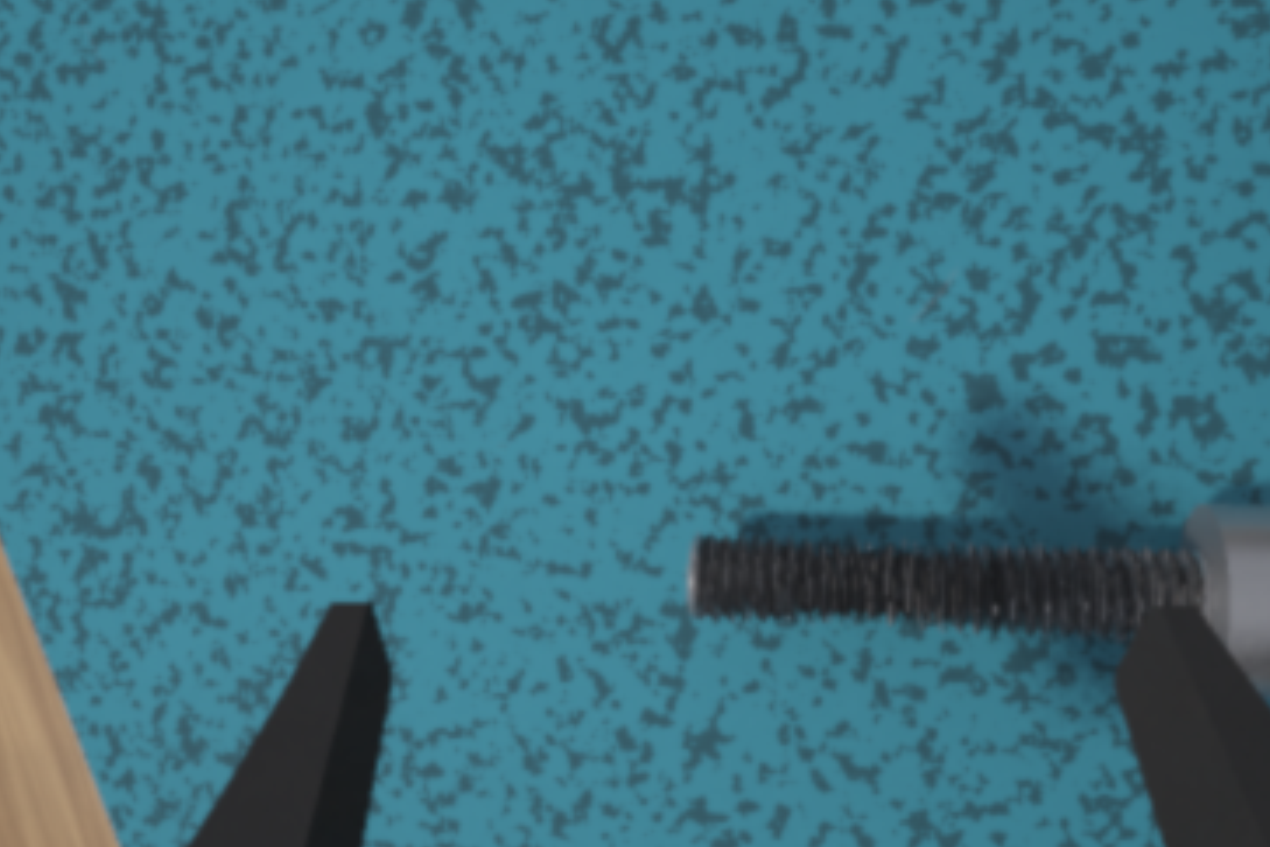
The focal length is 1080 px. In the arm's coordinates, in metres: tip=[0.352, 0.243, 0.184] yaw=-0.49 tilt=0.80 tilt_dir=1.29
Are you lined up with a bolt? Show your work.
Bolt: at (1226, 575)
Where the gripper would land, going straight down: (818, 548)
Error right in the picture ≈ 0.061 m
Error up in the picture ≈ -0.002 m
Picture right, in the arm's axes = (cos(yaw), sin(yaw)) = (cos(-0.49), sin(-0.49)) = (0.882, -0.471)
Picture up, in the arm's axes = (-sin(yaw), cos(yaw)) = (0.471, 0.882)
Move = error right × picture right + error up × picture up = 0.061 × (0.882, -0.471) + (-0.002) × (0.471, 0.882) = (0.053, -0.030) m
Goal = tip + move = (0.352, 0.243) + (0.053, -0.030) = (0.405, 0.213) m
Length of the move = √(0.053² + (-0.030)²) = 0.061 m
Lined up (within 0.02 m)? 0.061 ≥ 0.02, so no
